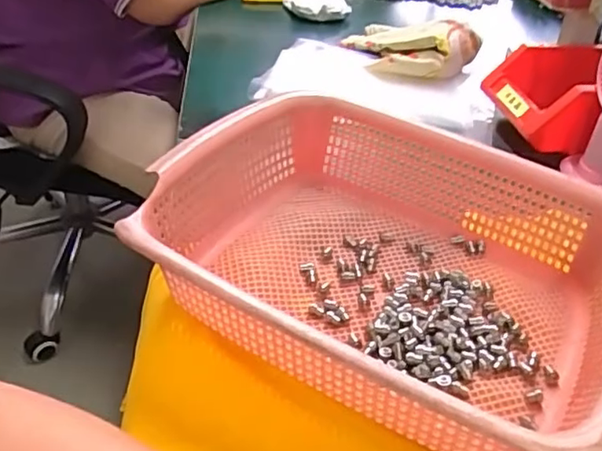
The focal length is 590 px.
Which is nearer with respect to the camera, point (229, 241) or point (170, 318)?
point (170, 318)

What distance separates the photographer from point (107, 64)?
1.056 metres

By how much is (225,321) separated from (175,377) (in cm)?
4.5

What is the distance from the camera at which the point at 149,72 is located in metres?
1.103

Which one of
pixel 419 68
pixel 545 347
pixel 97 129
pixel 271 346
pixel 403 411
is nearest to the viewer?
pixel 403 411

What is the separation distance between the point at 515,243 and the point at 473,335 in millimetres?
94

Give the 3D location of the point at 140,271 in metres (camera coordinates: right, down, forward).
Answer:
(-0.393, 0.112, 1.505)

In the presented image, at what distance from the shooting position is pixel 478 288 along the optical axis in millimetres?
399

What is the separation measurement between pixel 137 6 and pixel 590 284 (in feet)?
2.419

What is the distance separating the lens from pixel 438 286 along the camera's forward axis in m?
0.400

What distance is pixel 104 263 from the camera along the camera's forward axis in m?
1.515

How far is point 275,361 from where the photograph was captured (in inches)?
13.31

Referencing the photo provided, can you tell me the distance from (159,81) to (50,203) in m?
0.664

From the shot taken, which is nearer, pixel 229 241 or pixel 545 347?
pixel 545 347

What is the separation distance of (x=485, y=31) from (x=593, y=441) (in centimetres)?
94.2

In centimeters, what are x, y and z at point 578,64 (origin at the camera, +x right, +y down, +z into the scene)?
(31.4, -18.2, 63.4)

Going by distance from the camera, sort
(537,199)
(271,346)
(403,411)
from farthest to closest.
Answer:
(537,199) > (271,346) > (403,411)

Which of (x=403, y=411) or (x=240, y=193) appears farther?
(x=240, y=193)

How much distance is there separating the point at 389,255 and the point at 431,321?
2.78 inches

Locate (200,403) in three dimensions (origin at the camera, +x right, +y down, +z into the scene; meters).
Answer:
(-0.055, 0.098, 0.339)

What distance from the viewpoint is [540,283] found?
1.343 feet

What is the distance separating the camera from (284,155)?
46.5cm

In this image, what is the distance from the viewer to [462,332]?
370 mm
